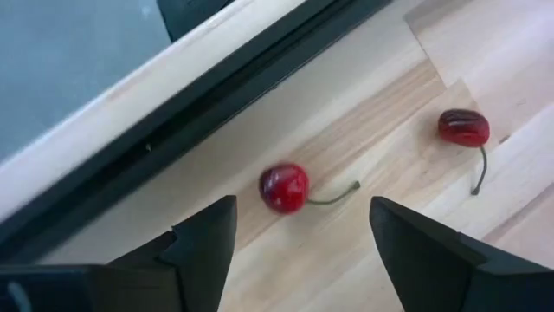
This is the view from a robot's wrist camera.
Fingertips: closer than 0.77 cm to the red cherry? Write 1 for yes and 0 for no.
0

